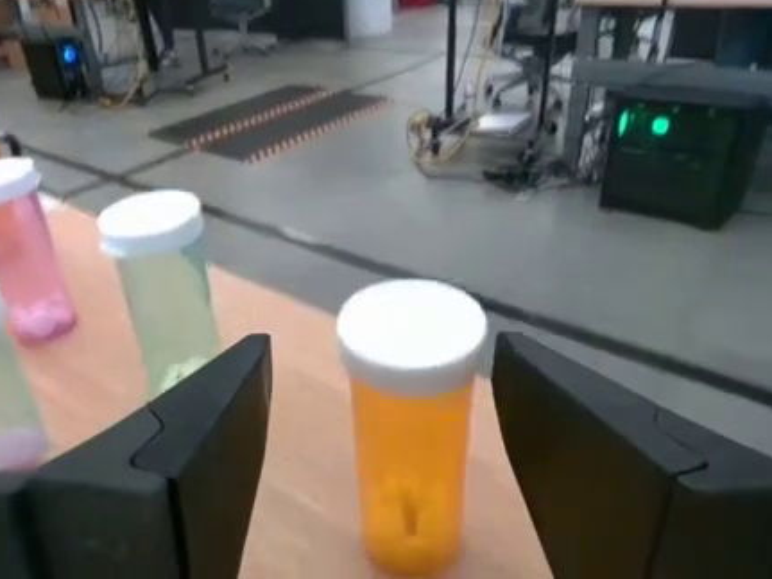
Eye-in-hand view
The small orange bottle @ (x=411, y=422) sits 12mm from the gripper's fingertips.
